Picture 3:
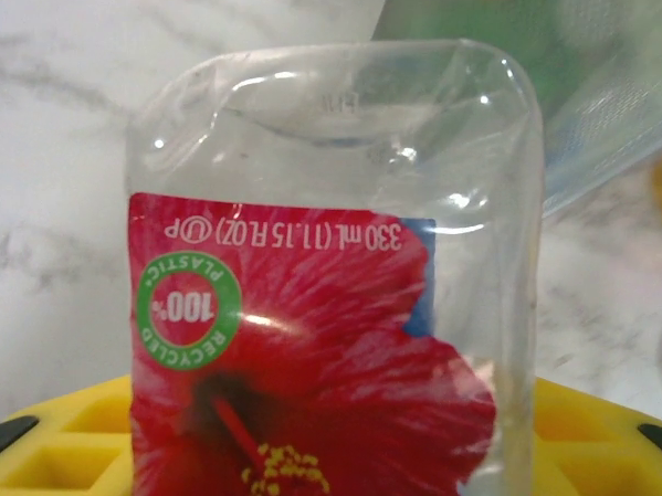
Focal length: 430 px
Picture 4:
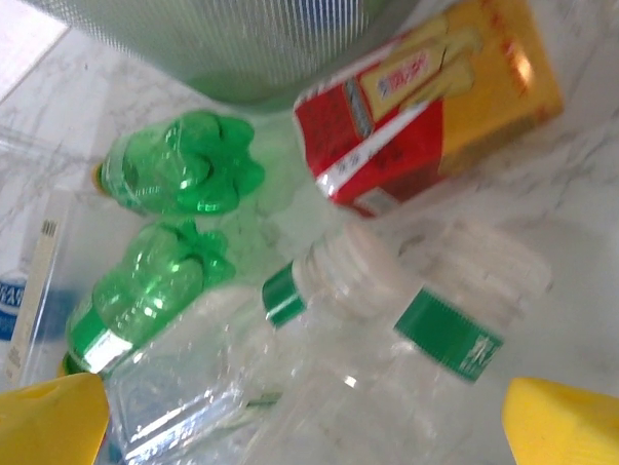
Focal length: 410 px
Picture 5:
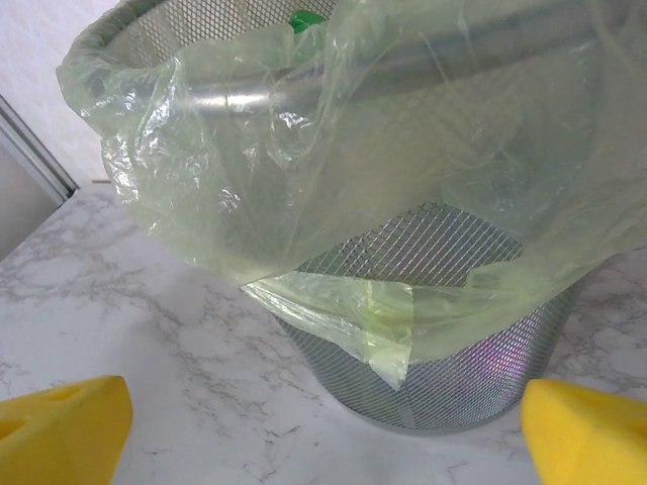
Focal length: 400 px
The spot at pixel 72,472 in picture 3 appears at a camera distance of 6cm.
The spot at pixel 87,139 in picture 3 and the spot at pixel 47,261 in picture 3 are 9cm apart.
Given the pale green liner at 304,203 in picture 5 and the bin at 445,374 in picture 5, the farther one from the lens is the bin.
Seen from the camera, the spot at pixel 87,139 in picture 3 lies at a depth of 28cm.
